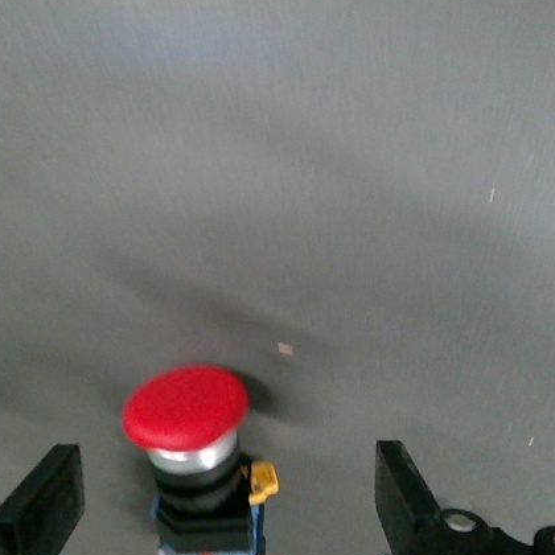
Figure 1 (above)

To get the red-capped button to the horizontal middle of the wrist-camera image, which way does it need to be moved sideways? right
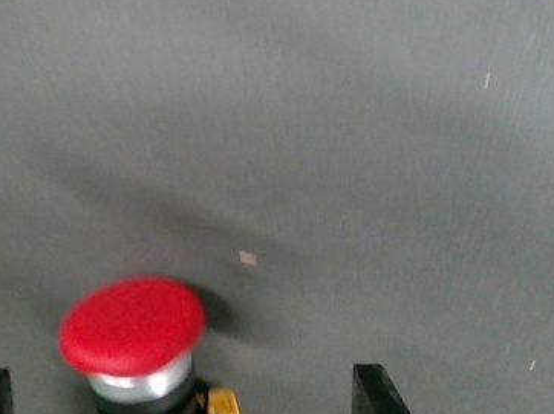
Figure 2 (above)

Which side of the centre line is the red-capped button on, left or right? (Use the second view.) left
